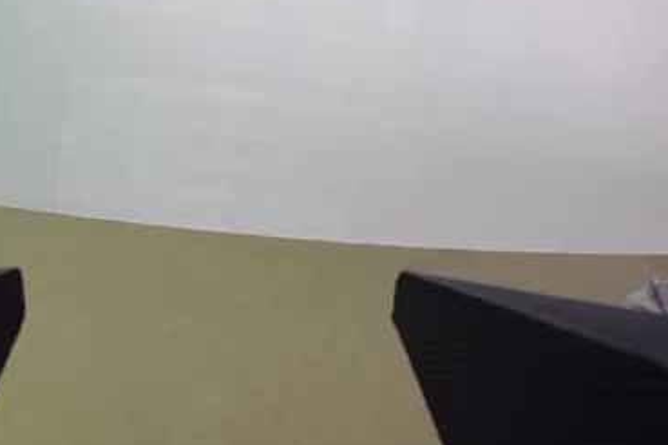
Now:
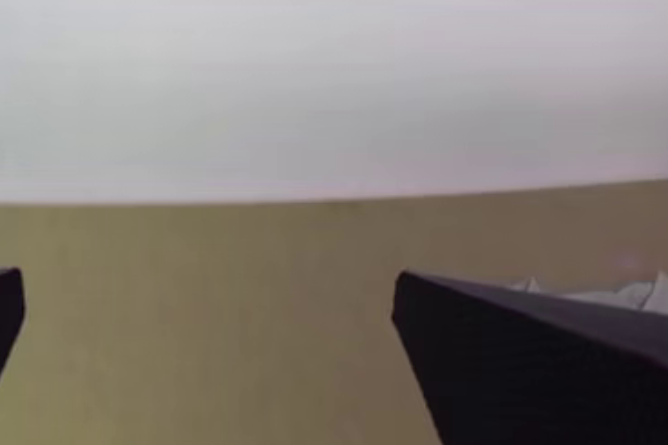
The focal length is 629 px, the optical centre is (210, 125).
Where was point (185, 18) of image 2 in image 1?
[299, 39]
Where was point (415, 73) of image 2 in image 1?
[508, 118]
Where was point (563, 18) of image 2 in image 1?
[635, 73]
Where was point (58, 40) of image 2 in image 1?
[180, 47]
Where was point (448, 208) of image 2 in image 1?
[550, 263]
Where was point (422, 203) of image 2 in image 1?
[525, 259]
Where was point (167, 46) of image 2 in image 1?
[281, 65]
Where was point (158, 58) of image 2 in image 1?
[272, 77]
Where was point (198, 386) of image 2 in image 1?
[322, 362]
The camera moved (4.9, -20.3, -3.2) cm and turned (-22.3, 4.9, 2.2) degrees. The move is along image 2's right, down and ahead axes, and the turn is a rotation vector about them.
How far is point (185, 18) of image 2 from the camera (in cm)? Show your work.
Same point in image 1: (299, 39)
Lens distortion: small
Without the rotation = (299, 39) rotated by (22.3, -4.9, -2.2) degrees = (244, -240)
Shift in y = -240 - 18 = -258 px
Pixels from centre = -240 - 125 = -365 px
Depth = (focal length * move down - pixels from centre * move ahead) / shift = (629 * (-20.3) - (-365) * (-3.2)) / (-258) = (-12768.7 - 1168) / (-258) = -13936.7 / (-258) = 54.0 cm
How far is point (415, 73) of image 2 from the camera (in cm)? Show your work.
Same point in image 1: (508, 118)
Lens distortion: too large to triangulate
Depth ~ 62.1 cm
